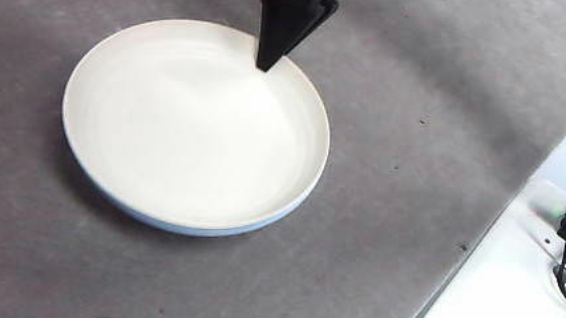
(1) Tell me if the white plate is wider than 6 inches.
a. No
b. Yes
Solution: b
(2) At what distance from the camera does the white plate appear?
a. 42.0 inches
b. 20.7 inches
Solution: b
